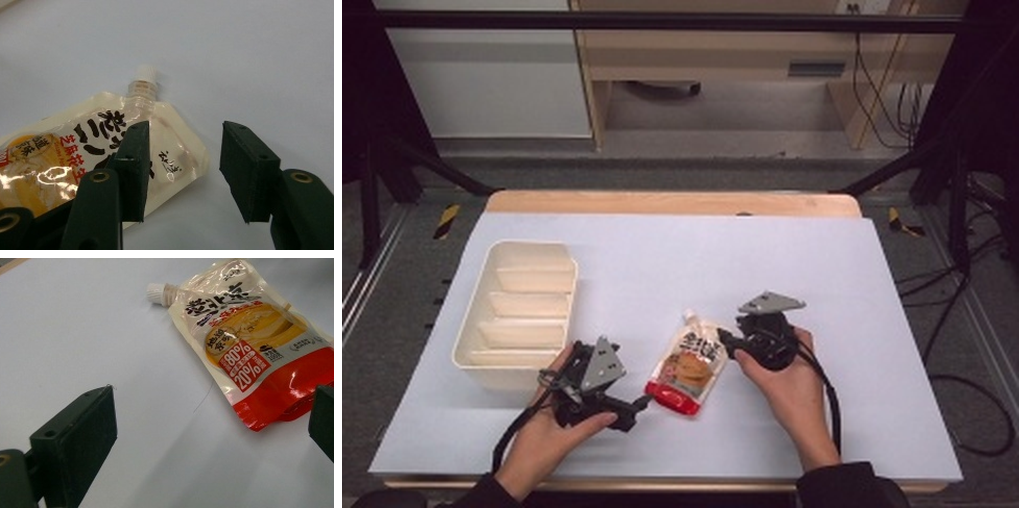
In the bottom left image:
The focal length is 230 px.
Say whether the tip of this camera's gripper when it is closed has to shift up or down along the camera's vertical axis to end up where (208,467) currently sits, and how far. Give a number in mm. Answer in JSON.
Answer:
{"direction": "down", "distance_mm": 40}

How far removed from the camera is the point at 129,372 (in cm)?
18.0

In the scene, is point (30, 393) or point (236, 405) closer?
point (236, 405)

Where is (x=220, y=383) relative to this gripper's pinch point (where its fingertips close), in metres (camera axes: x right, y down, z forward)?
(0.014, -0.007, 0.033)

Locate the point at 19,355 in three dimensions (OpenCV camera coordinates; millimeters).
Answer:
(-135, -26, 221)

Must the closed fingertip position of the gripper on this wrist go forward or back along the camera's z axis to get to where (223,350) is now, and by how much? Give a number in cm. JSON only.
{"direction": "forward", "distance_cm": 3.8}

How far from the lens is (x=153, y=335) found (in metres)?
0.20

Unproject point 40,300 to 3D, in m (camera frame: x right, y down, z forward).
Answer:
(-0.140, -0.093, 0.267)

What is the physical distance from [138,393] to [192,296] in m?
0.10

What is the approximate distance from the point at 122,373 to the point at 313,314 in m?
0.16

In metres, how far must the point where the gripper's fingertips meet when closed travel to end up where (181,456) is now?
0.04

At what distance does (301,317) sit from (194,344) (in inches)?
3.04

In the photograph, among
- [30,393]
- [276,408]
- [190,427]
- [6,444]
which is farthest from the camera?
[30,393]

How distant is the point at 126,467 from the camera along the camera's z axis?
0.455ft

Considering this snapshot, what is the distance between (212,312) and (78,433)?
143 millimetres

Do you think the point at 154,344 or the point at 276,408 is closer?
the point at 276,408

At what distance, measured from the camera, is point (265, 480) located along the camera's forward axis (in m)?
0.12

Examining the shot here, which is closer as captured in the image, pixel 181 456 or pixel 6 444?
pixel 181 456

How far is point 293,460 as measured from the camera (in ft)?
0.38

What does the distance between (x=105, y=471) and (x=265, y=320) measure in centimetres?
14.3

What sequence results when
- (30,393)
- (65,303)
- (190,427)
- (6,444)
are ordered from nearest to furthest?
(190,427) → (6,444) → (30,393) → (65,303)

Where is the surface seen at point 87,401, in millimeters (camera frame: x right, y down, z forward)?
(-27, 6, 82)

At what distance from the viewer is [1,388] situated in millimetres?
202

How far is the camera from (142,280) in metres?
0.25

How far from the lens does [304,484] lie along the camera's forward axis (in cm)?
11.0

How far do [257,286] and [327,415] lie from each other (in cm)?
14.9

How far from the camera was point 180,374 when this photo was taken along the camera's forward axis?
6.57 inches
